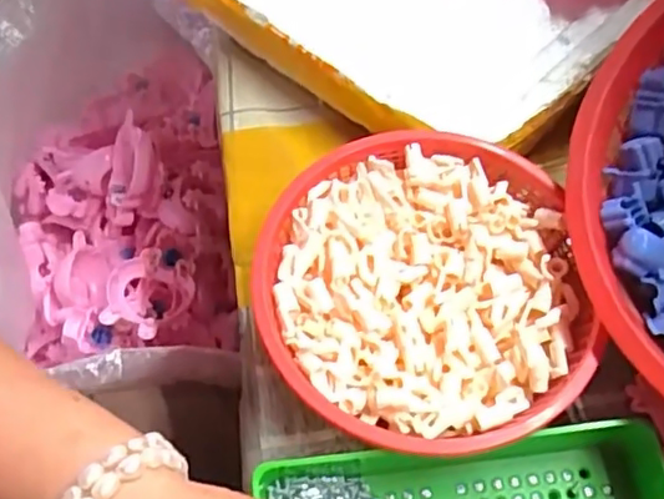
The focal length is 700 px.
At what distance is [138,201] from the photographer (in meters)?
0.580

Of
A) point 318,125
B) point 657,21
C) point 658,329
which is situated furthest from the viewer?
point 318,125

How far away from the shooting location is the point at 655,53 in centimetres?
29.1

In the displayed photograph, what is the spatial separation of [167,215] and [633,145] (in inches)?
15.62

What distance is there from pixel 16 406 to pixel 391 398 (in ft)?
0.424

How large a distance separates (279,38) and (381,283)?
0.143 metres

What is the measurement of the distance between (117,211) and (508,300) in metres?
0.395

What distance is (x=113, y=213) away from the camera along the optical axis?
1.934 ft

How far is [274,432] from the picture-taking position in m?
0.294

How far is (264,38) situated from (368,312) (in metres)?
0.166

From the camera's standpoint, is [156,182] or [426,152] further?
[156,182]

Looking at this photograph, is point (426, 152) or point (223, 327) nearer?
point (426, 152)

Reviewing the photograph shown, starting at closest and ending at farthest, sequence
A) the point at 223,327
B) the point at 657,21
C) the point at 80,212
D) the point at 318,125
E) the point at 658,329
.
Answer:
the point at 658,329
the point at 657,21
the point at 318,125
the point at 223,327
the point at 80,212

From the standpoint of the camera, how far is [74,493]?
18.3 cm

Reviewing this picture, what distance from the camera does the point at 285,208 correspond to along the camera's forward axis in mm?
292

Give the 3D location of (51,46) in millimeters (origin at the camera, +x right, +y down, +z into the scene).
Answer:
(-248, -180, 629)

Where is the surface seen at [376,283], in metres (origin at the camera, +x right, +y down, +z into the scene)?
(0.018, 0.014, 0.285)

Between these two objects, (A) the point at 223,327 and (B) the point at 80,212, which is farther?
(B) the point at 80,212

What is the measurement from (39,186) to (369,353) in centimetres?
50.6

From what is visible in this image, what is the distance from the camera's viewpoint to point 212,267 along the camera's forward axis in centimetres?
55.5

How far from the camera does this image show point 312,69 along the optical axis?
0.347 meters

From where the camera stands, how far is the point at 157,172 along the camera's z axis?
579 mm

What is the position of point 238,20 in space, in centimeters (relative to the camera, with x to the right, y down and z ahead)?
(-4.9, -11.9, 36.7)
